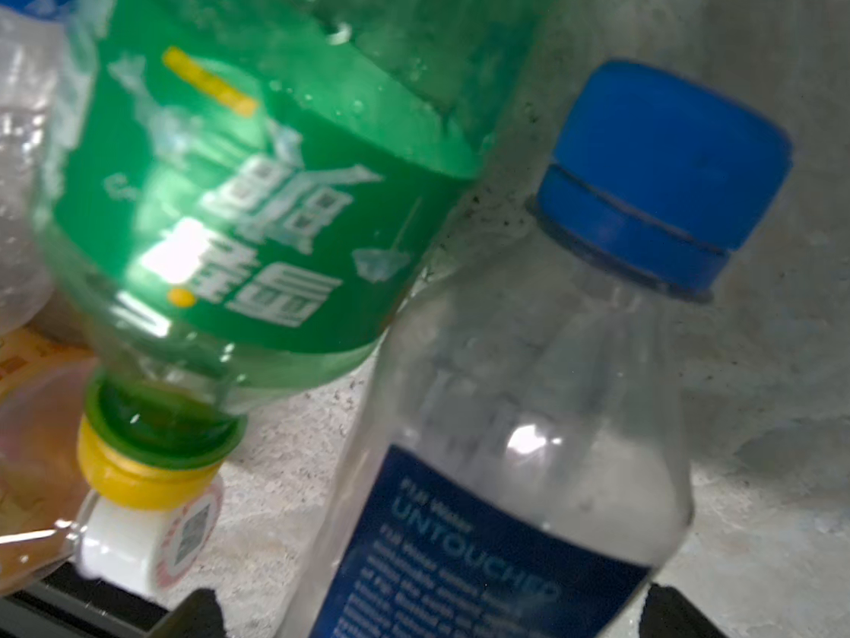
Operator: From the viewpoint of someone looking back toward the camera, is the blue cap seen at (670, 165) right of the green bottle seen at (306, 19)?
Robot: No.
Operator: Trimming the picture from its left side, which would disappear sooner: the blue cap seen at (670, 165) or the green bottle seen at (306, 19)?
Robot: The green bottle.
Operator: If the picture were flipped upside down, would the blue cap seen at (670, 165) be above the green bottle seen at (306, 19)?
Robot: Yes.
